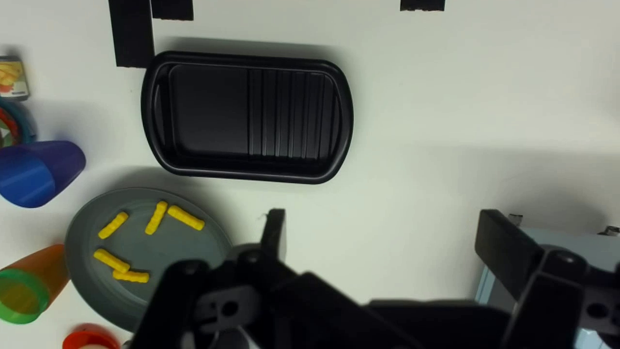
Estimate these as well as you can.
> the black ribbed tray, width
Approx. 15.2 centimeters.
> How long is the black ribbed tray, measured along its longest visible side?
Approx. 26.0 centimeters.
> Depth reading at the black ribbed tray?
Approx. 45.9 centimeters.
